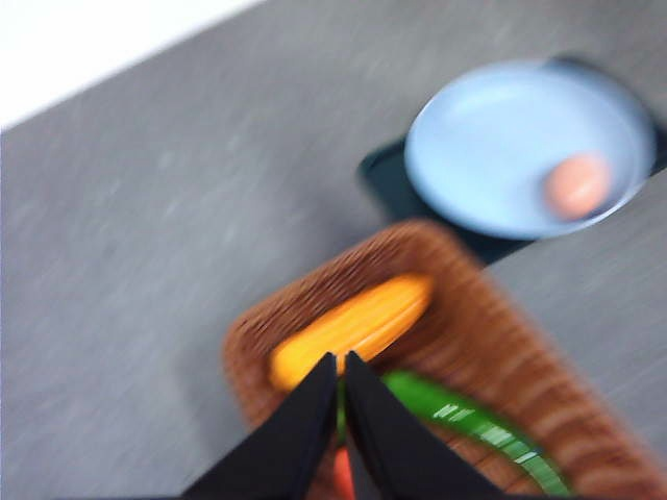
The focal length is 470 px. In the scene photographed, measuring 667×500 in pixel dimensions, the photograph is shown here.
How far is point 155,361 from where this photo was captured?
1.444 ft

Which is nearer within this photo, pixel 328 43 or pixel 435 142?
pixel 435 142

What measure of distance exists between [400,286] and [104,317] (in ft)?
0.992

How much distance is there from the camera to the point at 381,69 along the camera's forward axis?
572 mm

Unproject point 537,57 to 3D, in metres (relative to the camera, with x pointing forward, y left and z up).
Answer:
(0.539, -0.215, 0.217)

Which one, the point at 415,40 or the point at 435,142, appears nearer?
the point at 435,142

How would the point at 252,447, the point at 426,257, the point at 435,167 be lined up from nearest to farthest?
the point at 252,447 < the point at 426,257 < the point at 435,167

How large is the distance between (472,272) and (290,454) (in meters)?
0.295

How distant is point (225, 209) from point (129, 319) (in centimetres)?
14.5

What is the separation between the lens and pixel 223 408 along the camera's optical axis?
407 millimetres

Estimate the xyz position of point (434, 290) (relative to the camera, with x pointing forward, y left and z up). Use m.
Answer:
(0.394, -0.073, -0.034)

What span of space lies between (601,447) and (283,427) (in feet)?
0.925

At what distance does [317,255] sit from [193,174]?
0.192 metres

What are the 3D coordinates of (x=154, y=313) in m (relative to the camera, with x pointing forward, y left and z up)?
(0.465, 0.188, -0.062)

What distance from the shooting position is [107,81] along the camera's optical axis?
66.0 centimetres

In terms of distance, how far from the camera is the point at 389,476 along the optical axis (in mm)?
72

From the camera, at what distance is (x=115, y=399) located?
42.9 centimetres

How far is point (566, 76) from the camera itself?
0.490m

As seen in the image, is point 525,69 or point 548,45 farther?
point 548,45

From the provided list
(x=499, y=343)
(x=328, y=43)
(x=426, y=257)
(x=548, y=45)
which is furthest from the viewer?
(x=328, y=43)

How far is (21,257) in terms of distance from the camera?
0.530m

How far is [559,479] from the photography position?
1.018ft

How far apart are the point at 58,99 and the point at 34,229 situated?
0.218 m
